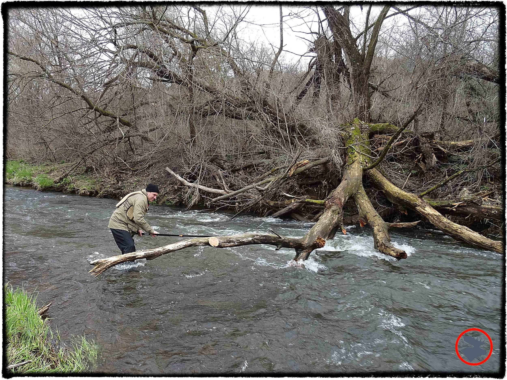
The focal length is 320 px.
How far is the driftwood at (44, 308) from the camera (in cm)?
377.1
